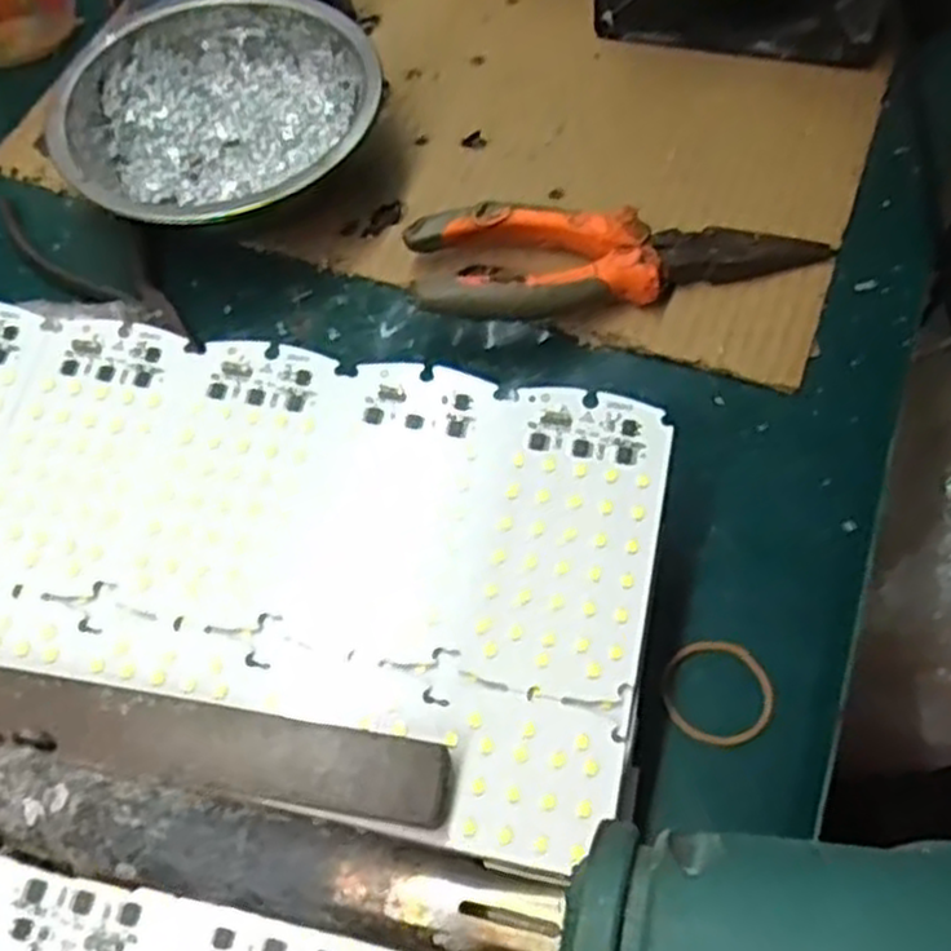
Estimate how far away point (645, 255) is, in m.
0.346
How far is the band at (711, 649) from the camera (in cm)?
28.8
